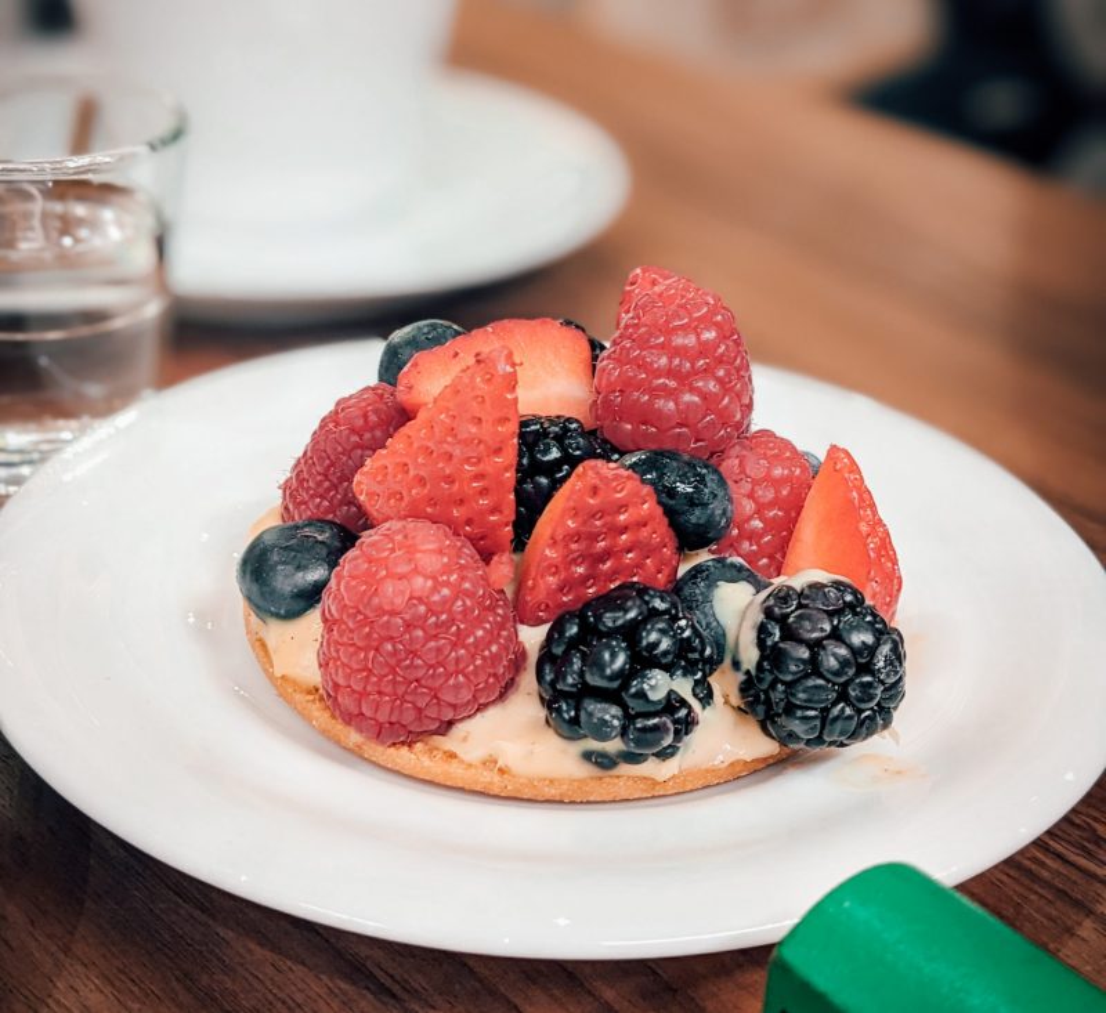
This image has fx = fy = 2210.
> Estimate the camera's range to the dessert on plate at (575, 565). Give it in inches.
About 10.6 inches.
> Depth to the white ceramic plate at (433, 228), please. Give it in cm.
About 42.6 centimetres.
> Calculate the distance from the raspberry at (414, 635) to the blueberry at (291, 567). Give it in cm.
About 2.6 centimetres.
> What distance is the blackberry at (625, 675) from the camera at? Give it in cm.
About 25.7 centimetres.
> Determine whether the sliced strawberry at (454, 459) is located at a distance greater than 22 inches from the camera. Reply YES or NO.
NO.
